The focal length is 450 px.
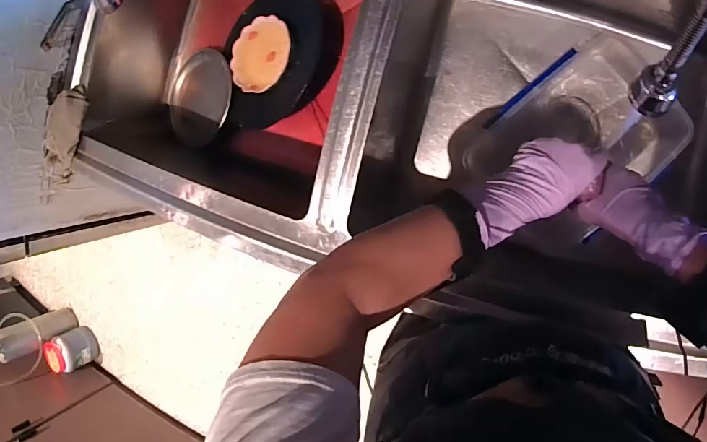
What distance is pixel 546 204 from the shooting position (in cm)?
39.1

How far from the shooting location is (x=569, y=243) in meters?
0.58

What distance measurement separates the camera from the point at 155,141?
84.9 cm

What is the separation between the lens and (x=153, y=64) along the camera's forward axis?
0.84 m

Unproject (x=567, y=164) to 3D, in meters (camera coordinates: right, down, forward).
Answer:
(0.209, -0.053, 0.399)

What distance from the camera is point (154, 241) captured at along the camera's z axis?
1.61m

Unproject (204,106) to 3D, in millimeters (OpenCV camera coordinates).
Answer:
(-302, -213, 827)

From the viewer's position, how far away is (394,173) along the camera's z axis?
719 millimetres

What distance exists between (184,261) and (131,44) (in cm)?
97.9

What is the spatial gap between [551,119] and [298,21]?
0.46 metres

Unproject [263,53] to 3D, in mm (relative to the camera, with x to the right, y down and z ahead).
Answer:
(-179, -302, 780)

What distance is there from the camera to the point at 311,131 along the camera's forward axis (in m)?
0.73

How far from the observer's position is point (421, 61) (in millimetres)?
683

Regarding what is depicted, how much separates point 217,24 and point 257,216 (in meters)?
0.48

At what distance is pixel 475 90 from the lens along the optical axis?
0.68m
